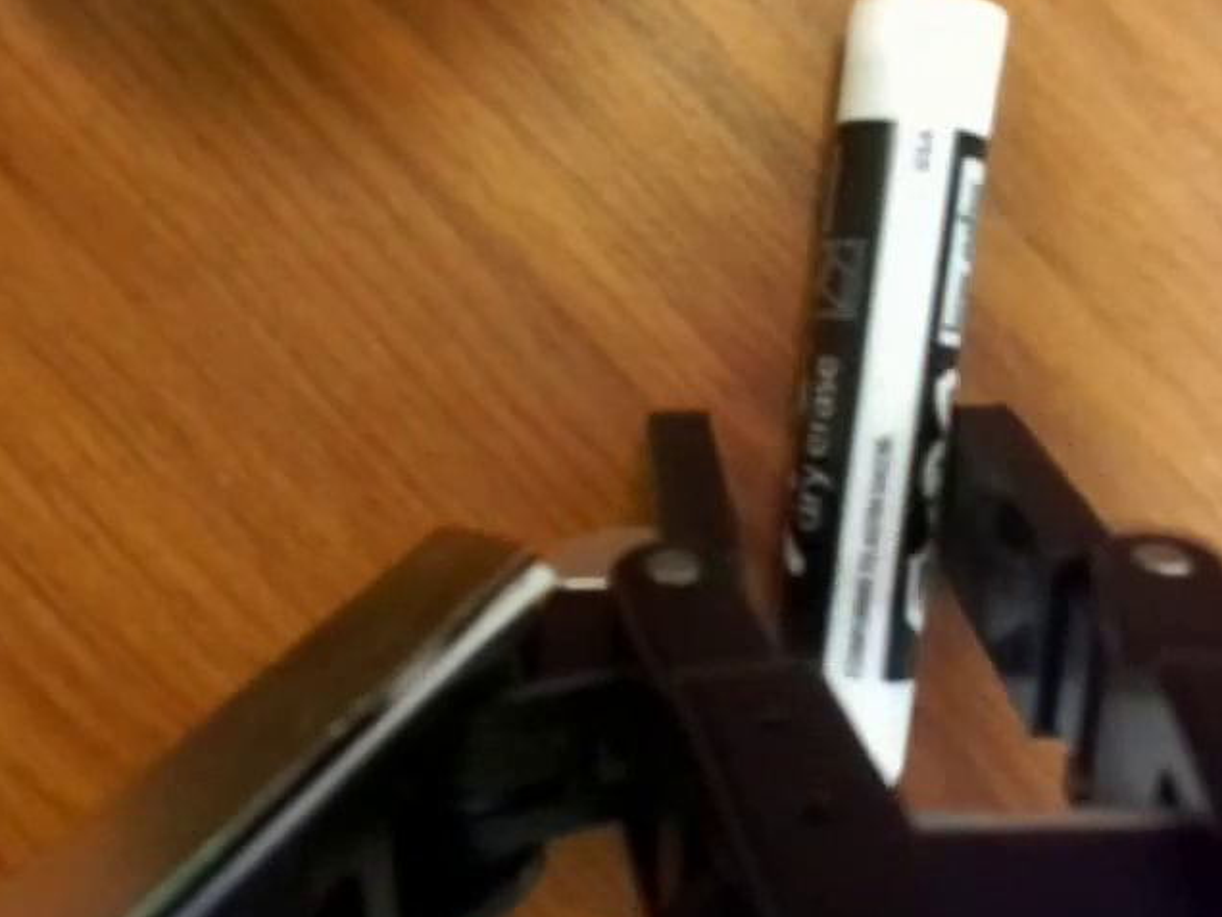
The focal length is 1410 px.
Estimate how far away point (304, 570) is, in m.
0.18
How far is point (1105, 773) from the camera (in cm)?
11.9
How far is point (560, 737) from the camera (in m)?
0.12
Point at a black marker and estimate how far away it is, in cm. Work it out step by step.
Position in the image: (913, 206)
Edge pixels: (806, 371), (956, 392)
Apparent size = sqrt((956 - 806)^2 + (392 - 371)^2) = 151 px
Actual size ≈ 1.8 cm
Depth = focal length * actual size / apparent size = 1410 * 1.8 / 151 = 16.8 cm
